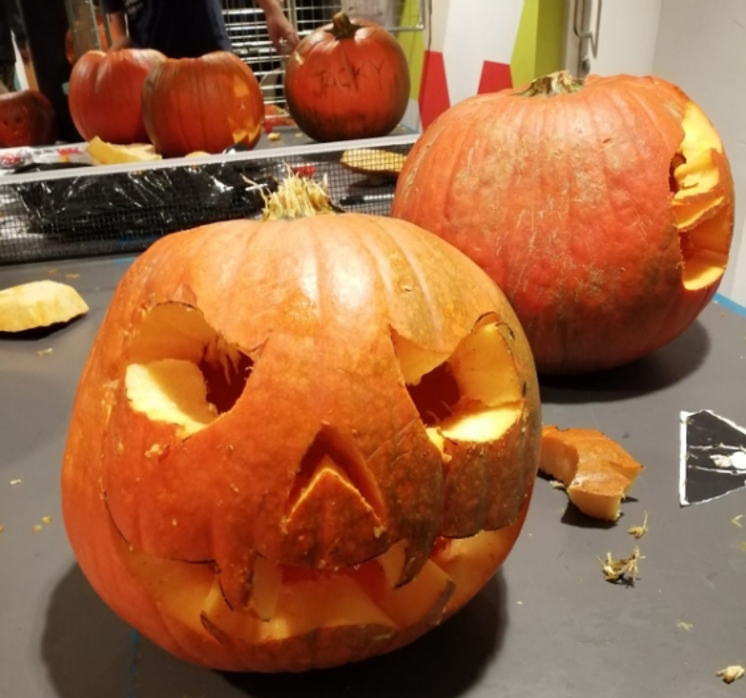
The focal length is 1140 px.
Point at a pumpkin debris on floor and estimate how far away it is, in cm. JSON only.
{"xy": [588, 469], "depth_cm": 82.5}
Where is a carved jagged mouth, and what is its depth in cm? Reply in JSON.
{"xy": [318, 590], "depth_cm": 64.5}
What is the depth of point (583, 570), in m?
0.766
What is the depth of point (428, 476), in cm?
62.8
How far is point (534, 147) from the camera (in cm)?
94.2
